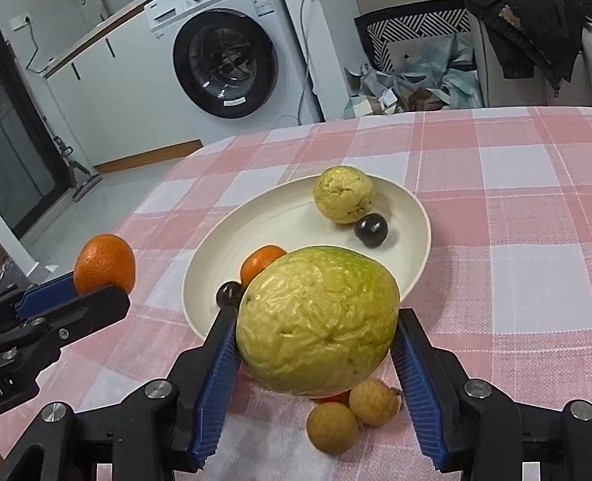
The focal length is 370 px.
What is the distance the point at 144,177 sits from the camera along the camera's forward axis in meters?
2.121

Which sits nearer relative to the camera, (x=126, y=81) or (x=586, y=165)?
(x=586, y=165)

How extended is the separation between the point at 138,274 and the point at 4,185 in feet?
8.051

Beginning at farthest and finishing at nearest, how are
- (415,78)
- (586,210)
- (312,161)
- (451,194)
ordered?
(415,78)
(312,161)
(451,194)
(586,210)

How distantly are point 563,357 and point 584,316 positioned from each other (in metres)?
0.037

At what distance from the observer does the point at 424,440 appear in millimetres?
74

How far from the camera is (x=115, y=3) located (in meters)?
1.971

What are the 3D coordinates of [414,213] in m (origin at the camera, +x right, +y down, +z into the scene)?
(0.098, -0.022, 0.292)

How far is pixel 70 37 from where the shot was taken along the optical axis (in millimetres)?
2083

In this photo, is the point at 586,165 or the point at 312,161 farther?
the point at 312,161

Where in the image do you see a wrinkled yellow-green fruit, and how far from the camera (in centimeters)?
[316,328], 9.9 centimeters

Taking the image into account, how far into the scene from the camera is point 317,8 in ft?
4.090

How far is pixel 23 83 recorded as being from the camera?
1906 millimetres

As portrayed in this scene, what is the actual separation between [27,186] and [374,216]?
272.6 centimetres

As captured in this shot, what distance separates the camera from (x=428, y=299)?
0.824 ft

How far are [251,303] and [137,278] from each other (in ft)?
1.104

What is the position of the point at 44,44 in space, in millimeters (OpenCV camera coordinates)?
(-1864, -1392, 1924)

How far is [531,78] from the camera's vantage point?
863 millimetres
